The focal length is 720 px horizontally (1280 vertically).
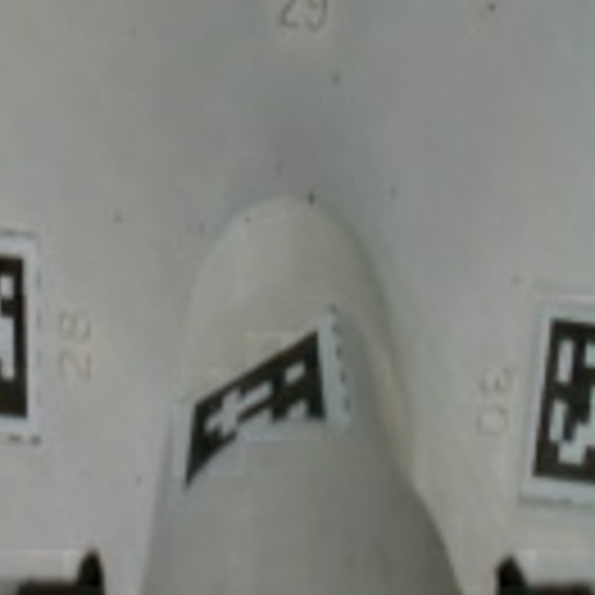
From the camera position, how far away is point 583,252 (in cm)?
14.4

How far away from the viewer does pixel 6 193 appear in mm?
137

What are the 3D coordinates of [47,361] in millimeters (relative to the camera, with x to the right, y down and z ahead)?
(-51, 7, 144)

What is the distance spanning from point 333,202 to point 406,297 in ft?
0.061

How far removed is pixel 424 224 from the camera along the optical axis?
142mm

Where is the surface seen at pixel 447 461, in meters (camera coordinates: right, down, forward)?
(0.031, 0.019, 0.152)

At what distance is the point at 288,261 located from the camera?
131mm

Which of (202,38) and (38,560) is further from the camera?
(38,560)

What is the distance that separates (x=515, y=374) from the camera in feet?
0.489

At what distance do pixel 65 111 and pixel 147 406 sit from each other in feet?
0.123

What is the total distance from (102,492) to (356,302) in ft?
0.193

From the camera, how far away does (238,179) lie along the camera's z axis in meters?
0.138

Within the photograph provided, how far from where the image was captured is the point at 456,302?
0.145 meters

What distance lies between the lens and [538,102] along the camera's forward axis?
138 millimetres

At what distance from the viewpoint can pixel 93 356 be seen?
0.473 ft

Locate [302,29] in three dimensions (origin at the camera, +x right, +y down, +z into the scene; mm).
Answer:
(1, -28, 133)

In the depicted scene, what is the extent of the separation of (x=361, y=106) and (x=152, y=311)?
0.155ft

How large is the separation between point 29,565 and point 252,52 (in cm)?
7.9
